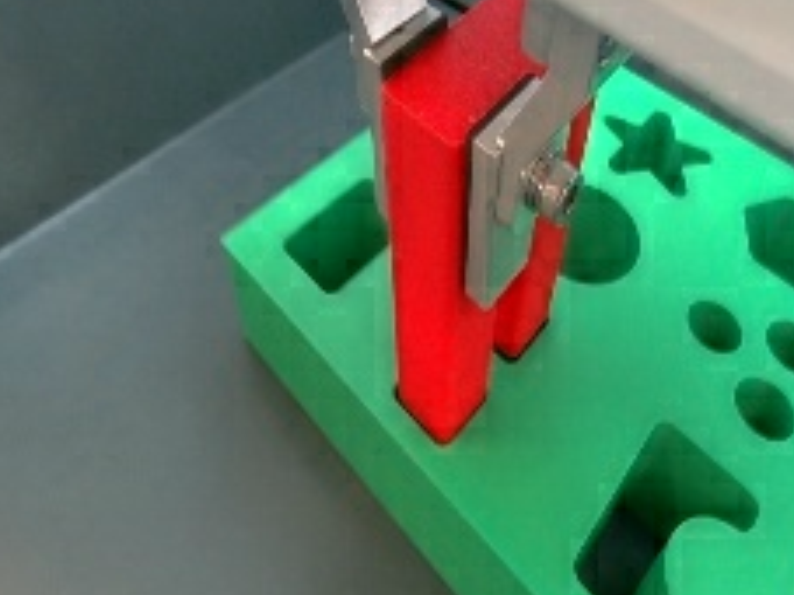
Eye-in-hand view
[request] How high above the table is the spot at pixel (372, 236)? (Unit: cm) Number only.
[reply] 2.2
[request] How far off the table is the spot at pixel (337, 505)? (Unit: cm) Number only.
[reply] 0.0
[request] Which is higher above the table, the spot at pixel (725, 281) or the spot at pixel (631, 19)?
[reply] spot at pixel (631, 19)
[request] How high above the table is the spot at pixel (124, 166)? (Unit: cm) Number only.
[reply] 0.0
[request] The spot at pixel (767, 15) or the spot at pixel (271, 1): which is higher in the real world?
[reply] spot at pixel (767, 15)
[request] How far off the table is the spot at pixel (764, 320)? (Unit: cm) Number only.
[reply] 4.8
